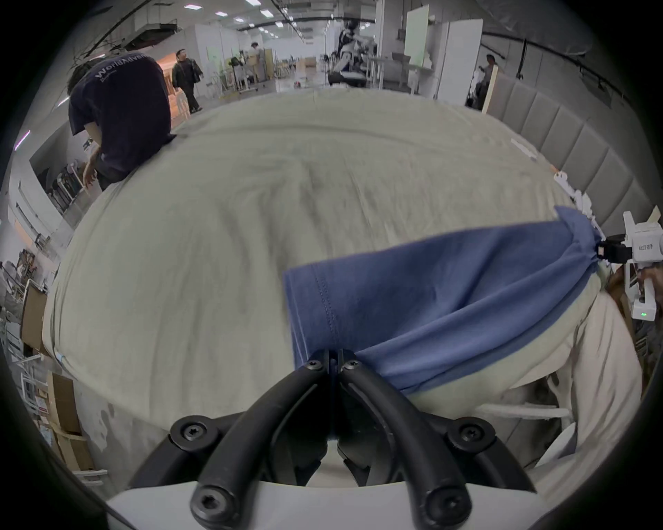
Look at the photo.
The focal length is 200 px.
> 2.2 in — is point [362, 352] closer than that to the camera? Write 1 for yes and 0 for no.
0
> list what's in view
A black gripper, a blue fabric item, a bed with a pale green sheet, a grey padded headboard, a white device at the right, cardboard boxes and a few people.
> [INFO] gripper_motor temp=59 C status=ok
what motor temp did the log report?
The log reported 59 C.
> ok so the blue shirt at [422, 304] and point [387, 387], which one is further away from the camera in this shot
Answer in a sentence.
It would be the blue shirt at [422, 304].
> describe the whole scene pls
The camera looks across a large bed covered in a pale green sheet, with blue fabric stretched from near the black jaws toward a white device on the right. Someone in a dark t-shirt sits at the left edge of the bed, facing away. Behind is a big bright indoor space with ceiling lights, equipment and other people.
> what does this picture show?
A wrist-camera view of a black gripper over a bed with a pale green sheet, with a piece of blue fabric lying on it and another white gripper-like device at its far end.
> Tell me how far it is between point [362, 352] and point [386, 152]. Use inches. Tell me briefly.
Roughly 11.7 in in a straight line.
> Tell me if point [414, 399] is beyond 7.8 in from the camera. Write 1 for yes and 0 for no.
0
